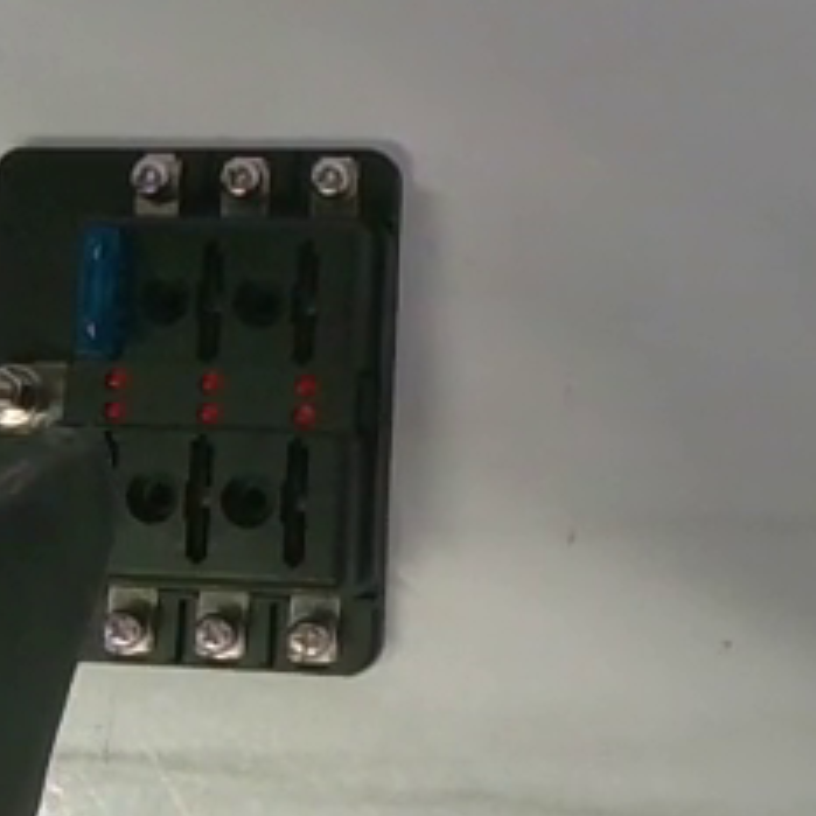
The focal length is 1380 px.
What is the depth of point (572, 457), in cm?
22.4
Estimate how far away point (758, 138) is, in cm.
22.7
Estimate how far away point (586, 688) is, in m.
0.219
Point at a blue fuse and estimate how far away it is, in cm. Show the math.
Location: (103, 271)
Opposite edges: (99, 359), (105, 226)
Apparent size = √((105 − 99)² + (359 − 226)²) = 133 px
Actual size ≈ 2.0 cm
Distance from the camera = focal length × actual size ÷ apparent size = 1380 × 2.0 ÷ 133 = 20.8 cm
